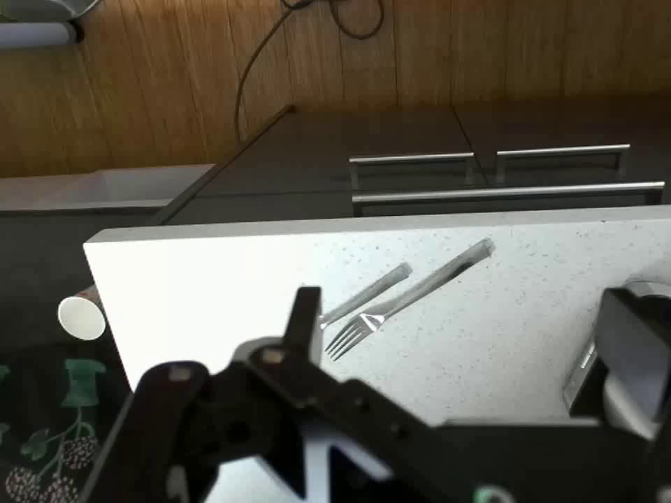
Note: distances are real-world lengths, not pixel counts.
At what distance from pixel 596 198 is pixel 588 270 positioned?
88mm

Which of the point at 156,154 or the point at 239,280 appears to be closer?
the point at 239,280

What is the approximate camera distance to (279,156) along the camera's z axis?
89.0 centimetres

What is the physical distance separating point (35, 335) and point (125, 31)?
78.6cm

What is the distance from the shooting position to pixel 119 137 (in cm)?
146.6

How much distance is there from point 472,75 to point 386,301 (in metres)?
0.942

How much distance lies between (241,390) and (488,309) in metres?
0.450

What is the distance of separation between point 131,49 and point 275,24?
386 millimetres

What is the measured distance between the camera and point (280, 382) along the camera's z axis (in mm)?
107

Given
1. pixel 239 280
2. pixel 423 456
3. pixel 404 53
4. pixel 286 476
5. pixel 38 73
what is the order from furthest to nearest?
pixel 38 73 → pixel 404 53 → pixel 239 280 → pixel 286 476 → pixel 423 456

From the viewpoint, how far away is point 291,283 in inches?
21.24

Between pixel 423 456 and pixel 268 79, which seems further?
pixel 268 79

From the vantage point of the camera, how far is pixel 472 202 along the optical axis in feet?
1.800

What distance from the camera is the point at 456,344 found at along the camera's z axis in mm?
548

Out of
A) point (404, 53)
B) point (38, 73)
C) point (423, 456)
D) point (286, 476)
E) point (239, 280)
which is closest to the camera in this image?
point (423, 456)

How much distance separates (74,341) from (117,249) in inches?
25.73

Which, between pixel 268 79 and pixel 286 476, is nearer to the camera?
pixel 286 476

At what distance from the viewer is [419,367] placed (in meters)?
0.566

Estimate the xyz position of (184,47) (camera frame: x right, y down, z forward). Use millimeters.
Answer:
(-386, -527, 1345)

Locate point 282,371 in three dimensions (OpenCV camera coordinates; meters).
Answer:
(-0.011, 0.026, 0.111)

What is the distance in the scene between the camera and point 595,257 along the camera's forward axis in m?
0.484

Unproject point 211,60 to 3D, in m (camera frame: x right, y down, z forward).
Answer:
(-0.320, -0.496, 1.350)

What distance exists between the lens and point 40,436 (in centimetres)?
97.6
